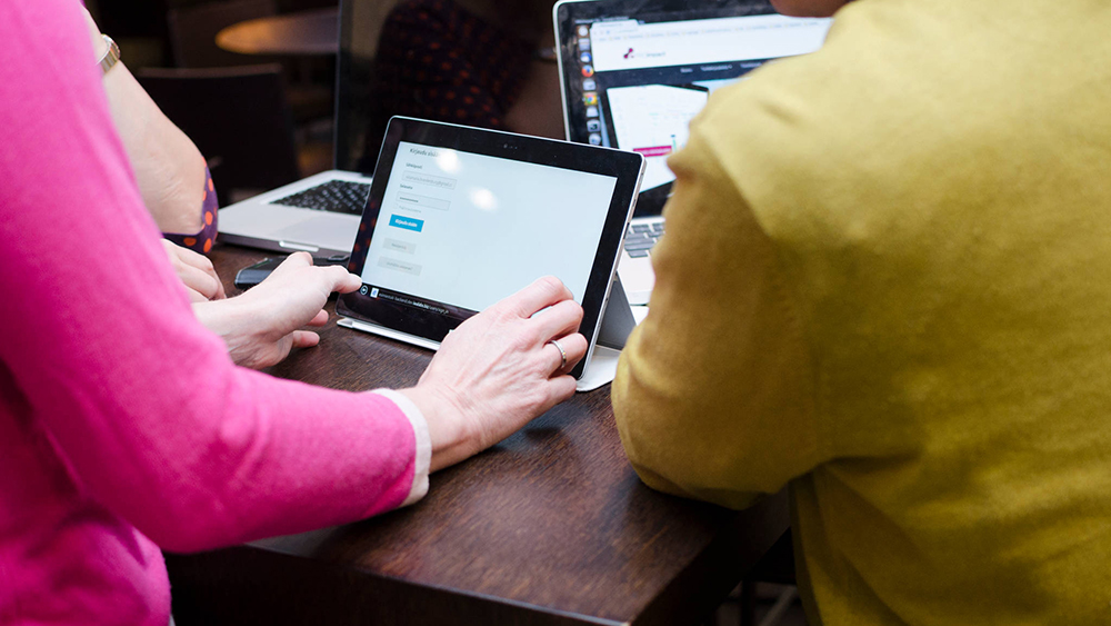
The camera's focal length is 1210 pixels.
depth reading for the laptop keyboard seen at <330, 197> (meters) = 1.4
